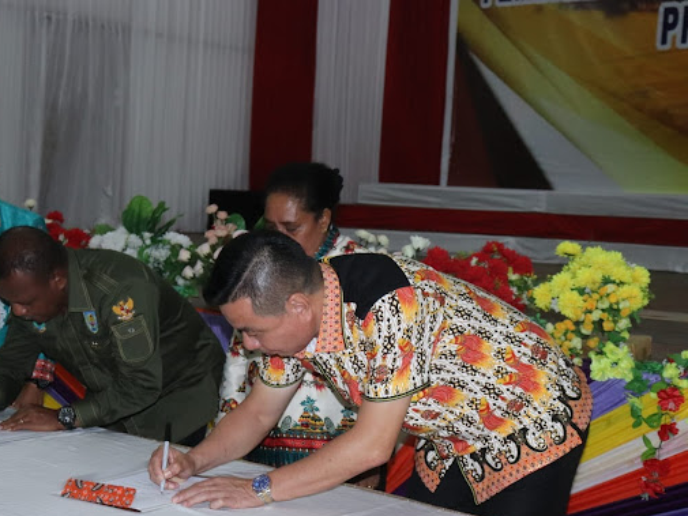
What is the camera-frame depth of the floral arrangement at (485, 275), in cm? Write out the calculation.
Edge pixels: (421, 258), (526, 309)
Physical size across the line of sight: about 37.6 cm
Size in pixels = sqrt((526 - 421)^2 + (309 - 258)^2) = 117 px
Focal length: about 1010 px
Depth = focal length * physical size / size in pixels = 1010 * 37.6 / 117 = 324.6 cm
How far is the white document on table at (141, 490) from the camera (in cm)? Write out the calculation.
Edge pixels: (59, 495), (206, 476)
Physical size across the line of sight: about 27.8 cm
Size in pixels = sqrt((206 - 59)^2 + (495 - 476)^2) = 148 px
Depth = focal length * physical size / size in pixels = 1010 * 27.8 / 148 = 189.7 cm
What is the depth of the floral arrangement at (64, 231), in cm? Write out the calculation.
Edge pixels: (44, 217), (88, 246)
Physical size across the line of sight: about 20.6 cm
Size in pixels = sqrt((88 - 44)^2 + (246 - 217)^2) = 53 px
Depth = focal length * physical size / size in pixels = 1010 * 20.6 / 53 = 392.6 cm
